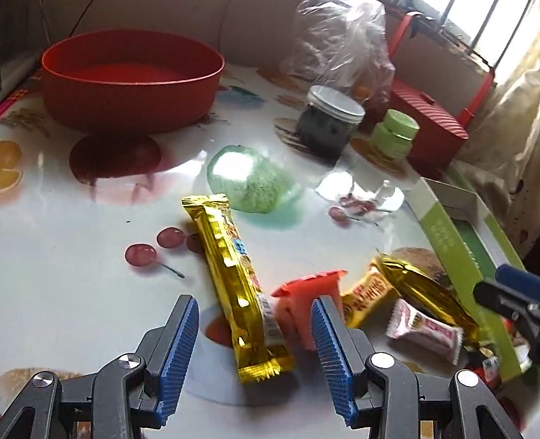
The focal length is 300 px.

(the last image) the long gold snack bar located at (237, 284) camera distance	166 millimeters.
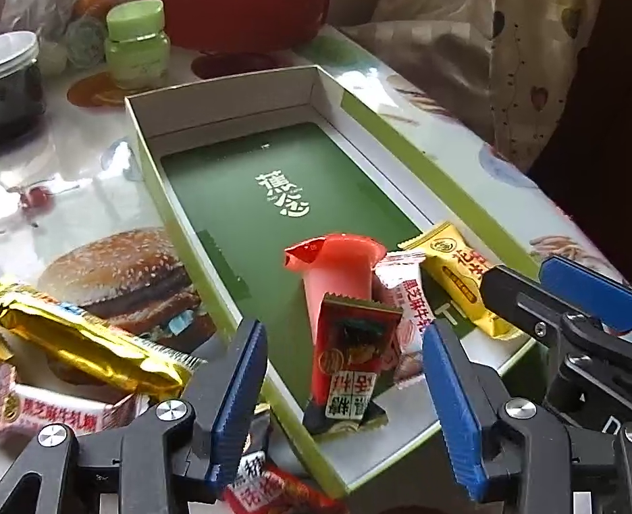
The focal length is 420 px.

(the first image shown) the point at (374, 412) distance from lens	64 millimeters.
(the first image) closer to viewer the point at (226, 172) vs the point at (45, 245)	The point at (45, 245).
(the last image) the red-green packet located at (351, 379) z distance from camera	157 millimeters.
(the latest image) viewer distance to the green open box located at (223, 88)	263 millimeters.
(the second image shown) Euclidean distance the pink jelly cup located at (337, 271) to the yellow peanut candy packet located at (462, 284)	75 millimeters.
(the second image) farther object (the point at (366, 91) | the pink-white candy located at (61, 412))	The point at (366, 91).
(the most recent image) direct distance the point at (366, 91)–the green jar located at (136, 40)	206 millimeters.
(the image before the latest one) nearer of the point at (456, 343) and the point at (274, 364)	The point at (274, 364).
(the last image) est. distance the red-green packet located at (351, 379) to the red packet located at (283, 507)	57 millimeters.
